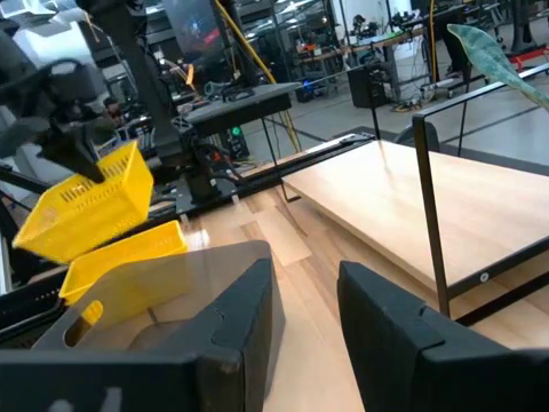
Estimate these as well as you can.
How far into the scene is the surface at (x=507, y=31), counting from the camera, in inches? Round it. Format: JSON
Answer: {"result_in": 146}
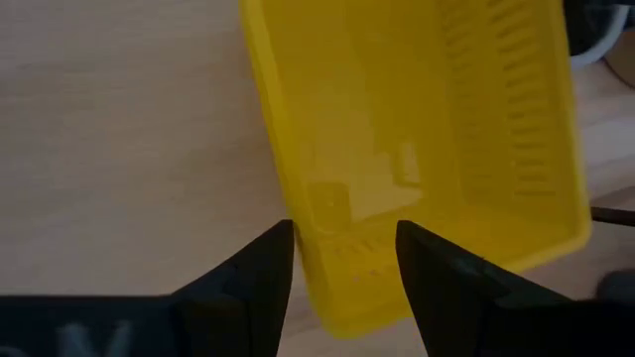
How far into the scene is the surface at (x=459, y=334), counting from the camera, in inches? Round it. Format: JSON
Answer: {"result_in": 3}
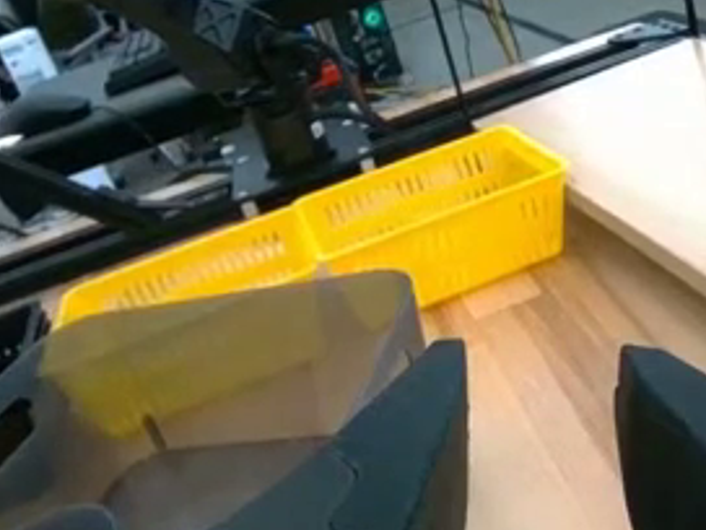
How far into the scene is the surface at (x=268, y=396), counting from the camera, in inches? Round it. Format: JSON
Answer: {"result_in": 17}
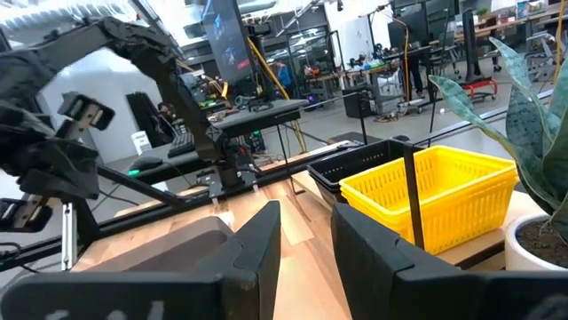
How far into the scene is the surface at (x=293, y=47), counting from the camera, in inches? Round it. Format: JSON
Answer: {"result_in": 163}
